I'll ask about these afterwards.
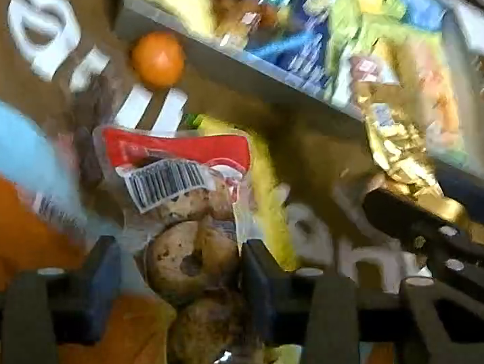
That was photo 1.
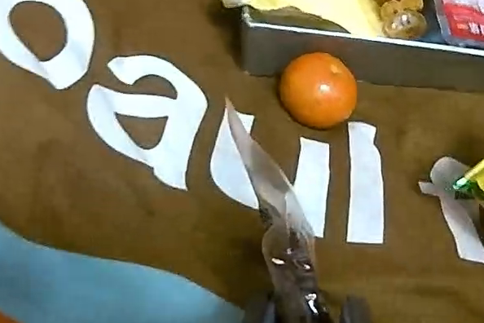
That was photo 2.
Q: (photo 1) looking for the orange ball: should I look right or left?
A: left
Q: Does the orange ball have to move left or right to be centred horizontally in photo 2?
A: left
